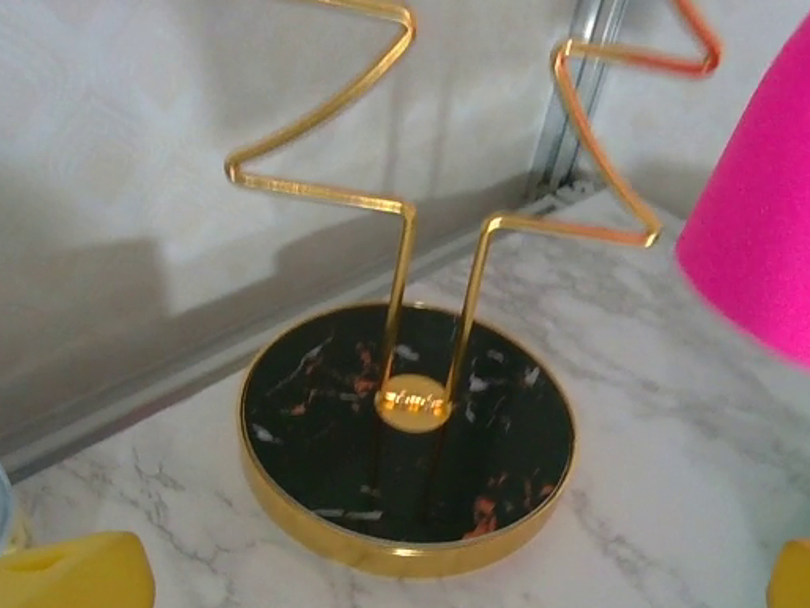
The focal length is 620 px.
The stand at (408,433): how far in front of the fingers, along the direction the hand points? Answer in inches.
about 6.1 inches
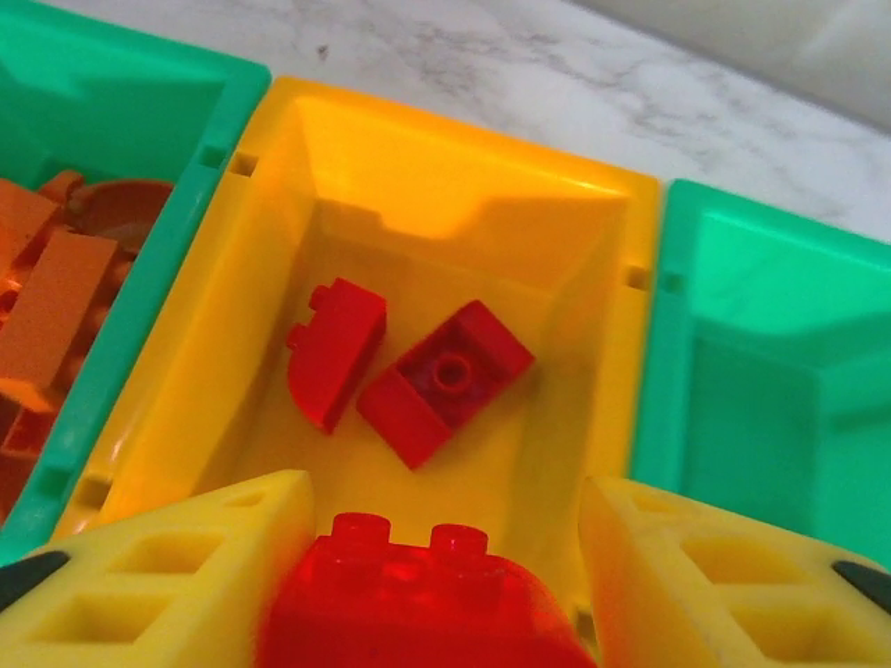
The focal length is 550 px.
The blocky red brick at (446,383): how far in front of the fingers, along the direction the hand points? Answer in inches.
about 3.6 inches
